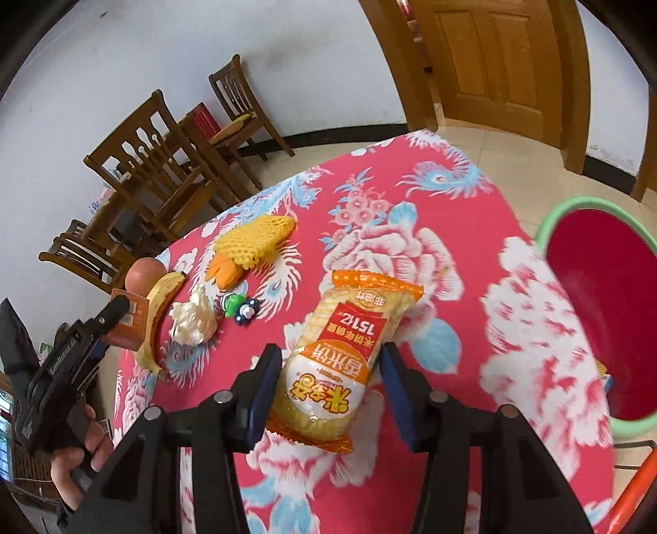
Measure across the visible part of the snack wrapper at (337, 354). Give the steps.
Real size: about 3.6 cm
Opposite edges: (300, 337), (371, 370)
Size in pixels = sqrt((371 - 300)^2 + (370 - 337)^2) = 78 px
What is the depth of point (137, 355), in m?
0.244
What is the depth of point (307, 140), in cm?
163.9
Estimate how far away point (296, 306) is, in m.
0.216
